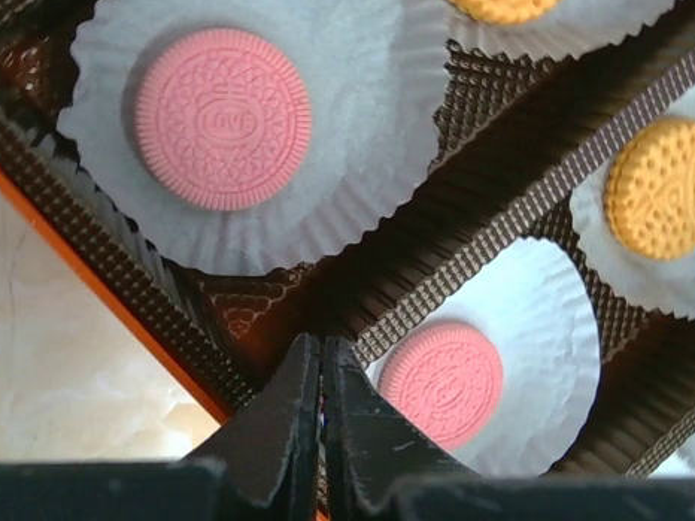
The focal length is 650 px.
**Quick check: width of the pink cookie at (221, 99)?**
Best guess: 4.1 centimetres.

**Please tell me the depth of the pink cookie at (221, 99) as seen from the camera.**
15.0 centimetres.

